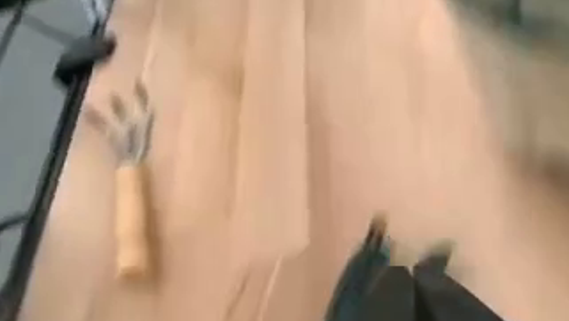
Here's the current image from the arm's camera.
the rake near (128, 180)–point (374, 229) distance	16.6 cm.
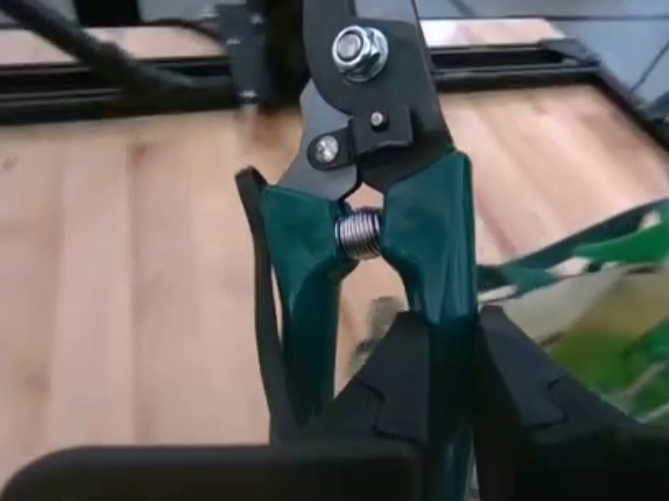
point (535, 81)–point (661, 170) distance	17.7 cm.
